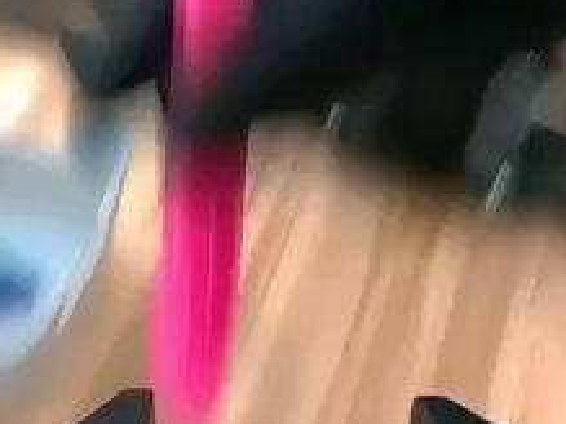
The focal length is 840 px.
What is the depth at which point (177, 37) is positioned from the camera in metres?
0.115

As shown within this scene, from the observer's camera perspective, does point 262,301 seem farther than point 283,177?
No

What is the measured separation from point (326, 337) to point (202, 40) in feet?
1.176

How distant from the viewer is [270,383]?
0.435 m

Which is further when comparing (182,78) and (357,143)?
(357,143)

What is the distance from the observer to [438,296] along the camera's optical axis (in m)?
0.486

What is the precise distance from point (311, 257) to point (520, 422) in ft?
0.479

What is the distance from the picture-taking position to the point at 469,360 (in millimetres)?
462

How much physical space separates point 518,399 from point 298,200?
17.1 centimetres

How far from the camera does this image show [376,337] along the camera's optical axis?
1.516 ft

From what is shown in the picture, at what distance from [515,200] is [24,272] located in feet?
0.986

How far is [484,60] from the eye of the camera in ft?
0.449

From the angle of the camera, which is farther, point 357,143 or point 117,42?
point 357,143

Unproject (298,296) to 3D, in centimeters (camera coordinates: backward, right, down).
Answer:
(-47.2, 0.8, 4.8)

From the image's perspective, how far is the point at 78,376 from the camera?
1.376 feet

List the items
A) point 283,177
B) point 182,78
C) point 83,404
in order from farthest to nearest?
point 283,177
point 83,404
point 182,78

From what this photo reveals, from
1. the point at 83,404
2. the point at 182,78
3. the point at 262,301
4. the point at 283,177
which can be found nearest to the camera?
the point at 182,78

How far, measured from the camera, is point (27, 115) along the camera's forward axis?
51.8cm

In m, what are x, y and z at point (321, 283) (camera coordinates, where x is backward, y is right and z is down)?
(-0.479, 0.021, 0.041)

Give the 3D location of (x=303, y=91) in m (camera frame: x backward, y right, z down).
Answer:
(-0.115, 0.002, -0.016)

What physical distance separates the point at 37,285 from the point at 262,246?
0.130 metres

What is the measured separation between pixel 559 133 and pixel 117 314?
0.304m

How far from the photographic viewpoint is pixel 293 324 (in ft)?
1.506
